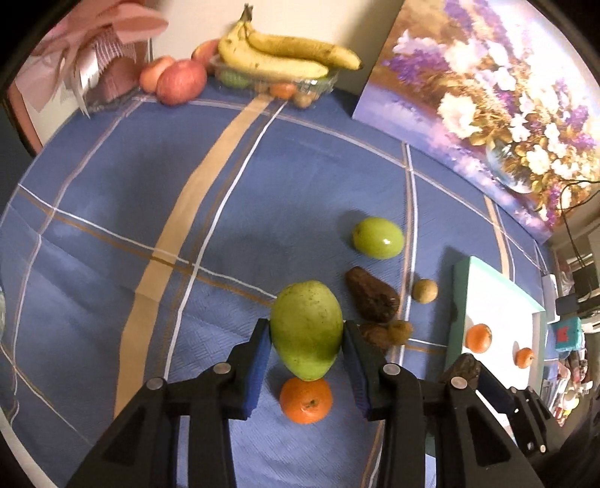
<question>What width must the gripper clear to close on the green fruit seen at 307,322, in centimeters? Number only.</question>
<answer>3.4</answer>
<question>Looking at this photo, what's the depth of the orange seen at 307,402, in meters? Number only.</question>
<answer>0.136</answer>
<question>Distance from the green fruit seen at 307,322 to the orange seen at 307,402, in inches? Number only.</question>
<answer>3.0</answer>
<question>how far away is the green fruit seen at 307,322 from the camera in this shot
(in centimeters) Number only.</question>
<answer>10.1</answer>
